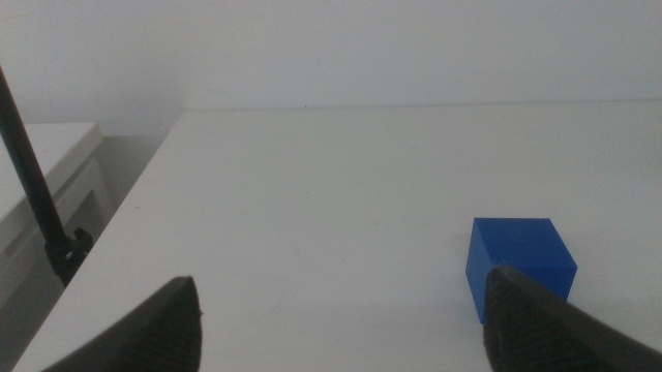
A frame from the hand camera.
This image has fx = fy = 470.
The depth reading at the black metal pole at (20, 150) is 0.409 m.
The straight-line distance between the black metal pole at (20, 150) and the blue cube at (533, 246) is 0.418 m.
